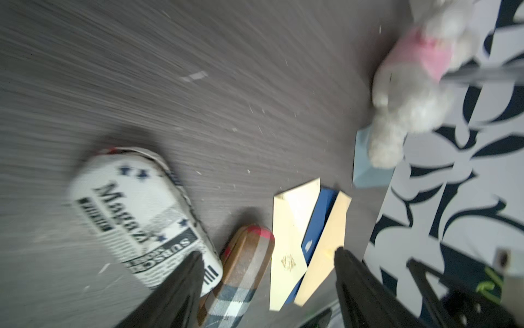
Operator: Left/right offset of the white plush toy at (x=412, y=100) with respect to the end effector? A rough figure will do. Spell it out.
Robot: Right: twenty centimetres.
Operator: How far does the arm still need to advance before the fingertips are even with the white plush toy? A rough figure will do. Spell it out.
Robot: Nineteen centimetres.
Operator: How should the TCP move vertically in its camera image, up or down, to point straight at the white plush toy?
Robot: Up.
